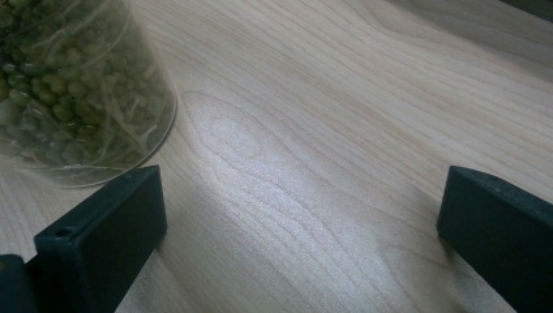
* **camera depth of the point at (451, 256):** 0.106 m
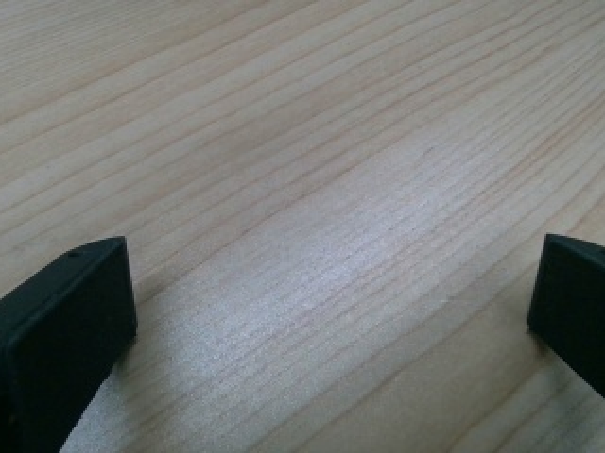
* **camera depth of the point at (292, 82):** 0.160 m
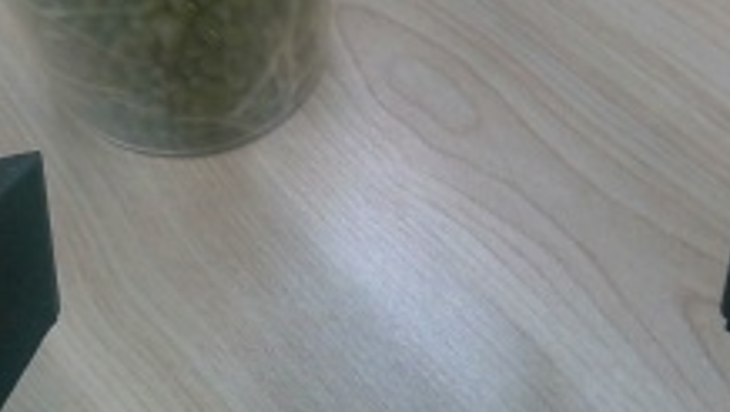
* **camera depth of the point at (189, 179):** 0.167 m
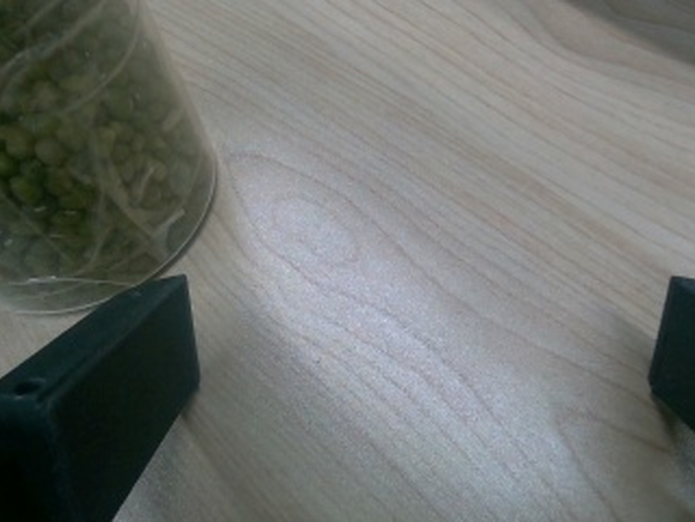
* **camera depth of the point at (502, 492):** 0.098 m
